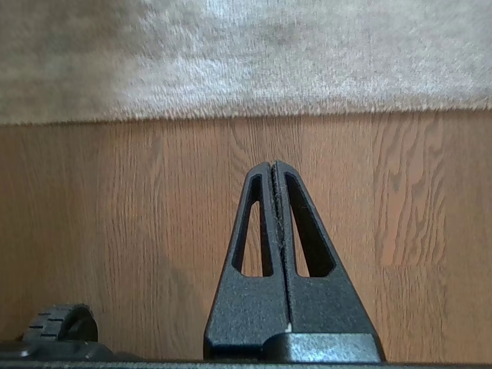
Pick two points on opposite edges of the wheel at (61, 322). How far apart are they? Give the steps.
True size ≈ 10.0 cm
Edge pixels: (30, 322), (95, 322)
Apparent size = 95 − 30 = 65 px
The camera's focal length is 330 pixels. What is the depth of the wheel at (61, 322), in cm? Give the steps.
Distance from the camera = focal length × true size / apparent size = 330 × 10.0 / 65 = 50.8 cm
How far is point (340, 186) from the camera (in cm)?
57.8
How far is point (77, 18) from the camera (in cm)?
58.8
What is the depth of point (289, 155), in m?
0.585
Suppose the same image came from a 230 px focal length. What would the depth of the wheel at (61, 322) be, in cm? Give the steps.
Distance from the camera = focal length × true size / apparent size = 230 × 10.0 / 65 = 35.4 cm
